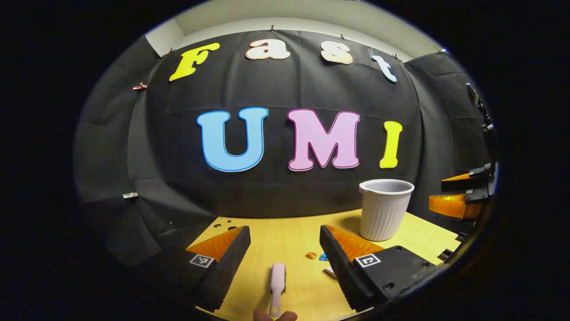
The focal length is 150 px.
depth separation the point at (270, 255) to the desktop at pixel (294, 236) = 122 mm.
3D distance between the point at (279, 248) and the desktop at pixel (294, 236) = 102 mm.
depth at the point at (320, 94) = 582 mm.
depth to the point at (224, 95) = 536 mm.
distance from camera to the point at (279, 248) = 451 mm.
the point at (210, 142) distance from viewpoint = 550 mm.
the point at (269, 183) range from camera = 610 mm.
